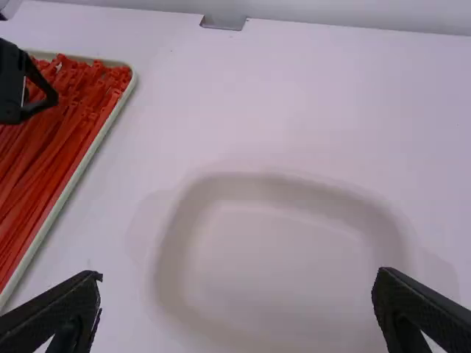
Give me the range from the camera to the dish at (280, 249).

250 mm

On which side, left or right, of the fingers is the dish at (280, 249)?

right

